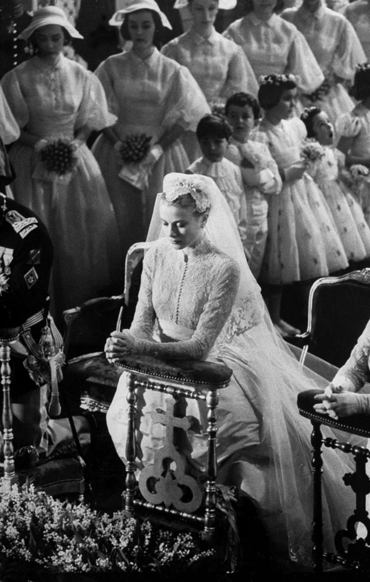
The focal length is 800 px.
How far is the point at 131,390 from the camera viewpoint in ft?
12.1

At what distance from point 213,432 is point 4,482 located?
134 centimetres

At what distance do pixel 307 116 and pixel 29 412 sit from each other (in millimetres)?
2425

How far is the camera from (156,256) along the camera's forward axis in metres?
3.97

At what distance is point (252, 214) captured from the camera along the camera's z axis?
4836mm

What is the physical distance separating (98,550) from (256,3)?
314 centimetres

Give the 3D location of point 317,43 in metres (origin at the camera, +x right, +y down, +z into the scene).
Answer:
(0.78, -1.47, 4.72)

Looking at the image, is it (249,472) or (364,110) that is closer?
(249,472)

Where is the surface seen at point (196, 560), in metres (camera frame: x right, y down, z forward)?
(0.05, 1.16, 3.43)

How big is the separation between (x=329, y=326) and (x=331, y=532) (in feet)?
3.90

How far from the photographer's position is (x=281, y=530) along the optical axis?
389cm

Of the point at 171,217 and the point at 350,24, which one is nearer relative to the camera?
the point at 171,217

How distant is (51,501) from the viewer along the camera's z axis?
388 centimetres

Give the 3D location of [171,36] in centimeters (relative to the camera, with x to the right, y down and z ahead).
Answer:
(-8, -150, 471)

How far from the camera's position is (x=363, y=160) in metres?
4.76

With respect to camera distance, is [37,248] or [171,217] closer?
[171,217]

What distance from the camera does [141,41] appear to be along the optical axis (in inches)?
185

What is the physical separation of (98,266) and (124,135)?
0.81 m

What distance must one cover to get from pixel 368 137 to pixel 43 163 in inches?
76.7

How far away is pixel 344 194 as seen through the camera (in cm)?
482

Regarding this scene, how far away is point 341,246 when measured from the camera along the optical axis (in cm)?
481
